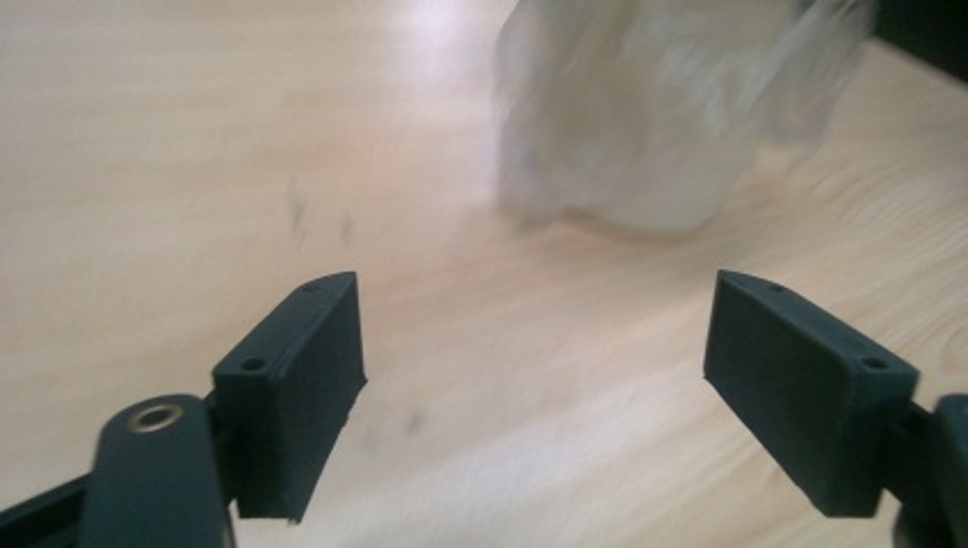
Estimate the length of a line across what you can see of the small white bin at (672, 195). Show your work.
Actual size ≈ 14.7 cm
Edge pixels: (503, 117), (827, 117)
Size in the image = 827 − 503 = 324 px
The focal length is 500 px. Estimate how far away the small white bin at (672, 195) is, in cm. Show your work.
Depth = focal length × actual size / size in the image = 500 × 14.7 / 324 = 22.7 cm
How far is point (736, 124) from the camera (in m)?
0.191
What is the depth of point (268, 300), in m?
0.195
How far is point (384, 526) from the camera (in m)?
0.148
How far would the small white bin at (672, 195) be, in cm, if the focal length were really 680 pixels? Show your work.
Depth = focal length × actual size / size in the image = 680 × 14.7 / 324 = 30.9 cm
